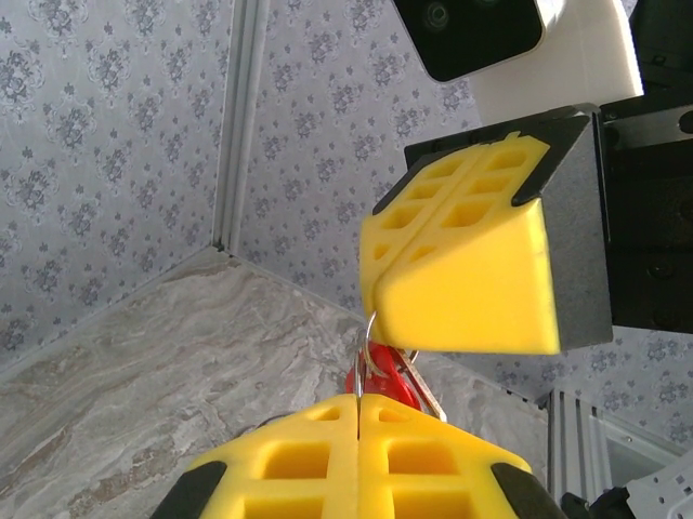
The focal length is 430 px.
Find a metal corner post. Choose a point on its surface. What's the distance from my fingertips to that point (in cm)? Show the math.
Where the fingertips would meet: pixel (357, 419), depth: about 9.3 cm
Metal corner post: pixel (236, 118), depth: about 77.7 cm
Forward = object depth - fingertip depth = 77.7 - 9.3 = 68.4 cm
Right of the fingertips: about -21.3 cm
Down from the fingertips: about -29.5 cm
Distance = sqrt(forward^2 + right^2 + down^2) = sqrt(68.4^2 + (-21.3)^2 + (-29.5)^2) = 77.5 cm
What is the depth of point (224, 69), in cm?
72.1
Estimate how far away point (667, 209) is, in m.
0.12
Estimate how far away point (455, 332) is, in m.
0.09
